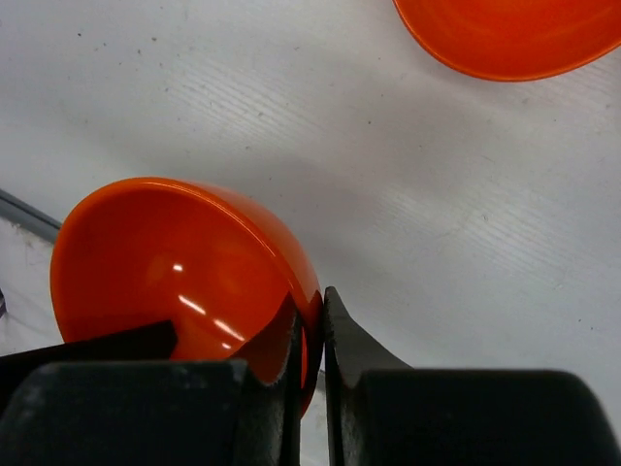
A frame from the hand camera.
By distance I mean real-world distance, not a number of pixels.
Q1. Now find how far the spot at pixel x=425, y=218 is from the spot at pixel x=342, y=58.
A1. Approximately 11.1 cm.

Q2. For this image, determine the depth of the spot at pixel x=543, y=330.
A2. It's about 25.2 cm away.

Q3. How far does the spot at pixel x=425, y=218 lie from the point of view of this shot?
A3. That's 24.6 cm.

